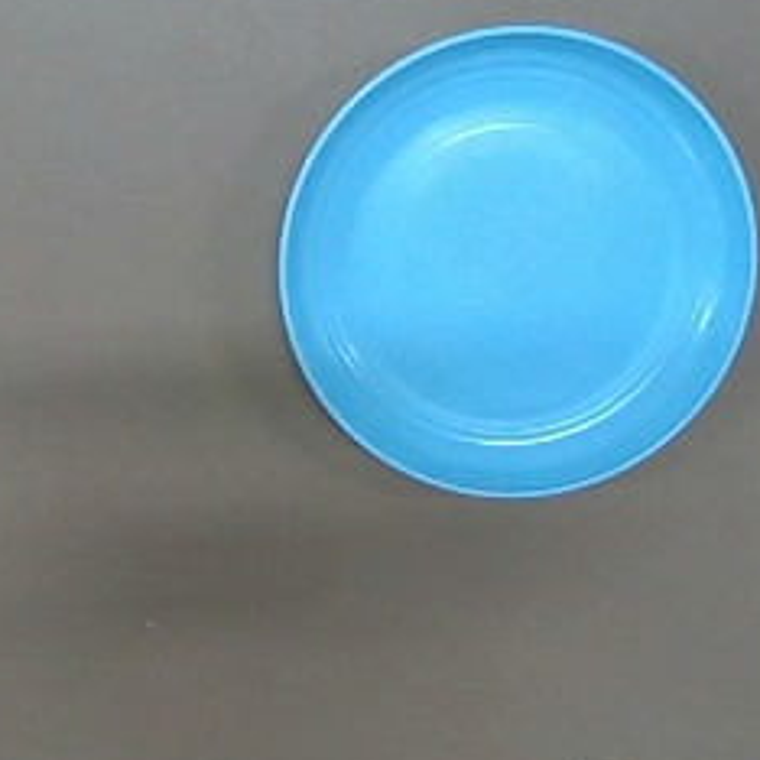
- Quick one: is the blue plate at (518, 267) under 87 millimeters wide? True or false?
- false
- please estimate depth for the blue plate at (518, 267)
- 53.5 centimeters
